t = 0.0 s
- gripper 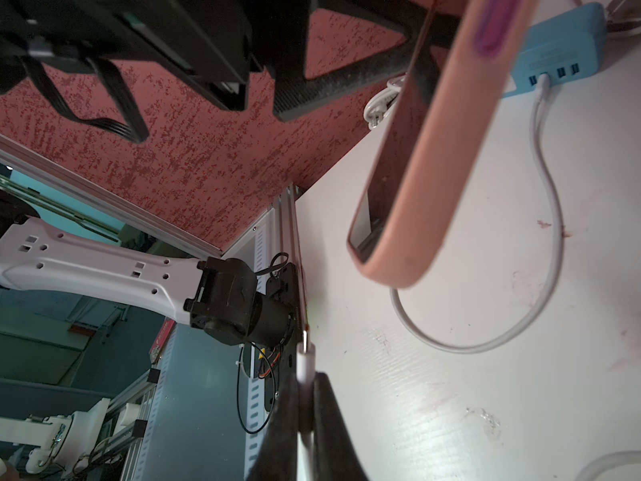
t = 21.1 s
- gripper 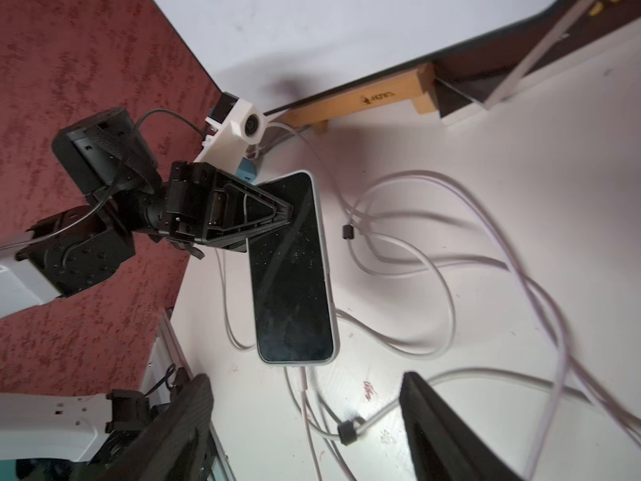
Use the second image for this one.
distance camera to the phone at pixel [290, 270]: 22.6 cm
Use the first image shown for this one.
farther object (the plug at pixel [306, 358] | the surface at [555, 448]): the surface at [555, 448]
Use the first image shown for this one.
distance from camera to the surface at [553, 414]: 19.2 cm
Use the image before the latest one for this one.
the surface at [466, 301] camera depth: 25.9 cm
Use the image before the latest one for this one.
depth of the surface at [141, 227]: 61.4 cm
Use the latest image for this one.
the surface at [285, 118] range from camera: 35.9 cm
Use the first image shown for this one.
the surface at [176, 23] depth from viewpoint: 6.6 cm
